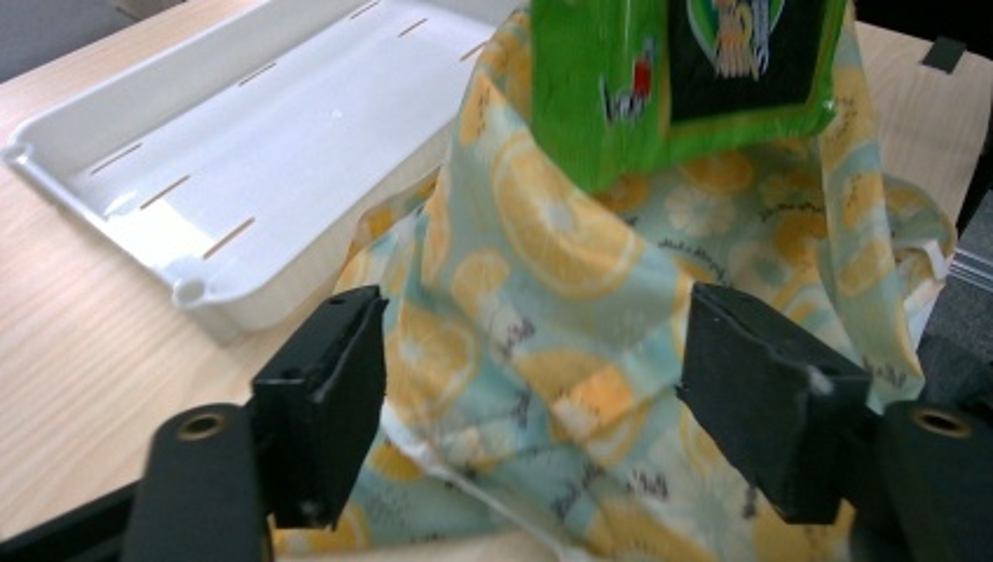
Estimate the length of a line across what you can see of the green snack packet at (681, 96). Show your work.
Physical size ≈ 12.4 cm
Edge pixels: (532, 96), (830, 96)
Apparent size = 830 − 532 = 298 px
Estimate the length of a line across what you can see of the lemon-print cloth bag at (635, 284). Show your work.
Physical size ≈ 27.7 cm
Edge pixels: (341, 279), (935, 291)
Apparent size = √((935 − 341)² + (291 − 279)²) = 594 px
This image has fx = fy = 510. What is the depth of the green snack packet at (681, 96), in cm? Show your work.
Depth = focal length × physical size / apparent size = 510 × 12.4 / 298 = 21.2 cm
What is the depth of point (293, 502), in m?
0.070
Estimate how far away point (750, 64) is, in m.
0.200
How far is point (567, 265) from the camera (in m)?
0.151
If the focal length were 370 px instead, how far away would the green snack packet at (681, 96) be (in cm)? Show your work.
Depth = focal length × physical size / apparent size = 370 × 12.4 / 298 = 15.4 cm
